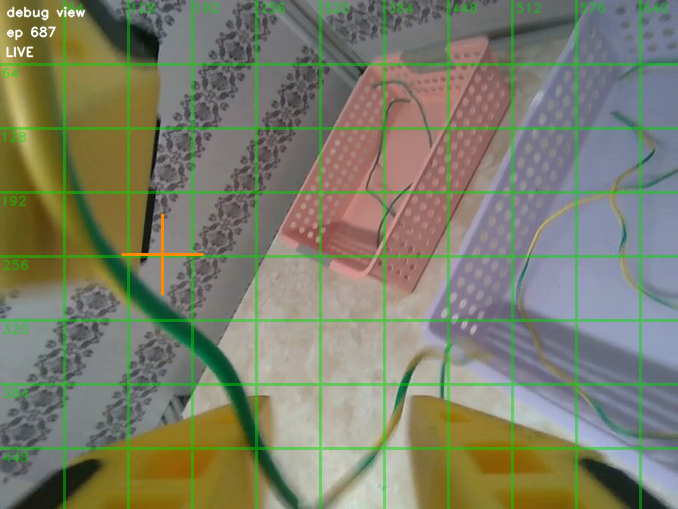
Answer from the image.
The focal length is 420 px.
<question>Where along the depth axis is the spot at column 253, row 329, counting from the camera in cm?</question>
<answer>68.7 cm.</answer>
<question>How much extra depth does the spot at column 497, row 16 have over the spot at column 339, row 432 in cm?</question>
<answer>7.5 cm.</answer>
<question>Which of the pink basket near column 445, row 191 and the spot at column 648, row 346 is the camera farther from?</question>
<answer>The pink basket near column 445, row 191.</answer>
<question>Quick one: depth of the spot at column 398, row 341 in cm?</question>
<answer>46.6 cm.</answer>
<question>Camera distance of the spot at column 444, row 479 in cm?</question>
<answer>6.5 cm.</answer>
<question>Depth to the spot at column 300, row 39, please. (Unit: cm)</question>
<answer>76.7 cm.</answer>
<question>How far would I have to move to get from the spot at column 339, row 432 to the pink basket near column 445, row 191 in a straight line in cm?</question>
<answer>29.6 cm.</answer>
